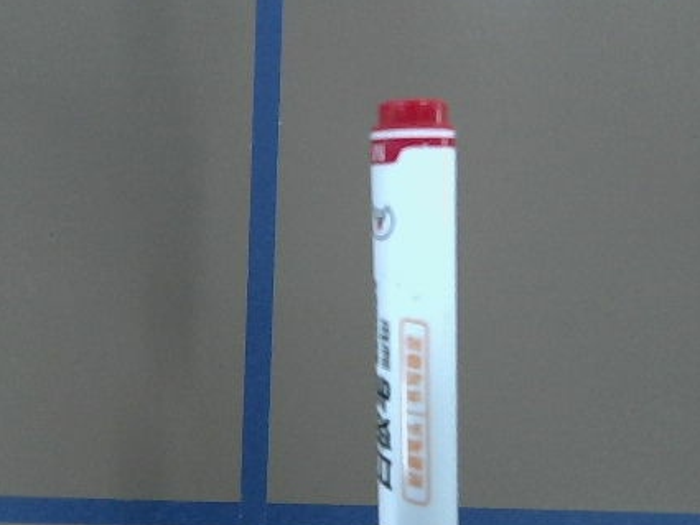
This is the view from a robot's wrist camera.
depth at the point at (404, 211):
12.2 centimeters
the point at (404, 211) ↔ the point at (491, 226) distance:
17.5 centimeters
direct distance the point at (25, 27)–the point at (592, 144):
22.1 centimeters
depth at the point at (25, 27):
29.3 centimeters
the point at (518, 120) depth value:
29.1 centimeters
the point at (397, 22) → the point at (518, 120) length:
6.0 centimeters
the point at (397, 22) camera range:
29.1 centimeters
